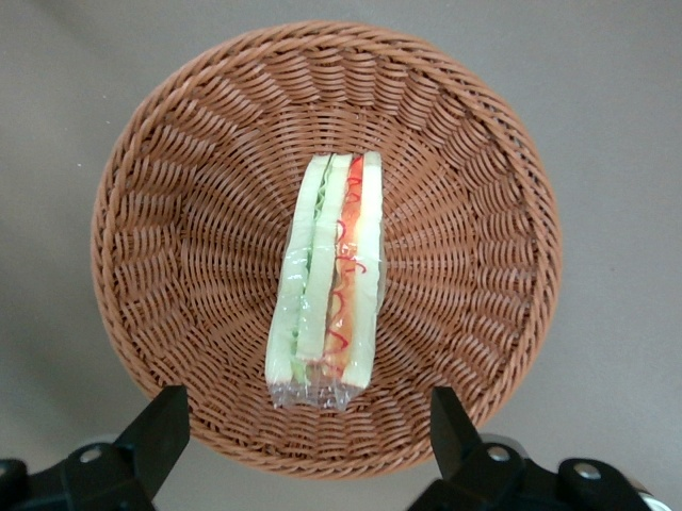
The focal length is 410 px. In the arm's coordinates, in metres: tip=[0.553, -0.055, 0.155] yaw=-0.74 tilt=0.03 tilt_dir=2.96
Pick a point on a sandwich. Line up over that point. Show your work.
Sandwich: pixel (325, 283)
Going straight down, the gripper lands at: (318, 366)
Error right in the image: about 0.002 m
Error up in the image: about 0.033 m
Image right, in the arm's axes = (cos(yaw), sin(yaw)) = (cos(-0.74), sin(-0.74)) = (0.738, -0.674)
Image up, in the arm's axes = (-sin(yaw), cos(yaw)) = (0.674, 0.738)
Move = error right * image right + error up * image up = 0.002 * (0.738, -0.674) + 0.033 * (0.674, 0.738) = (0.024, 0.023) m
Target = tip + move = (0.553, -0.055) + (0.024, 0.023) = (0.577, -0.032) m
Length of the move = sqrt(0.024^2 + 0.023^2) = 0.033 m
Already lined up (within 0.02 m)? 0.033 >= 0.02, so no
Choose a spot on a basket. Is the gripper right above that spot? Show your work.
Basket: pixel (180, 223)
Going straight down, the gripper lands at: (318, 366)
Error right in the image: about -0.106 m
Error up in the image: about 0.056 m
Image right, in the arm's axes = (cos(yaw), sin(yaw)) = (cos(-0.74), sin(-0.74)) = (0.738, -0.674)
Image up, in the arm's axes = (-sin(yaw), cos(yaw)) = (0.674, 0.738)
Move = error right * image right + error up * image up = -0.106 * (0.738, -0.674) + 0.056 * (0.674, 0.738) = (-0.040, 0.113) m
Target = tip + move = (0.553, -0.055) + (-0.040, 0.113) = (0.513, 0.058) m
Length of the move = sqrt((-0.040)^2 + 0.113^2) = 0.120 m
Lined up (within 0.02 m)? 0.120 >= 0.02, so no
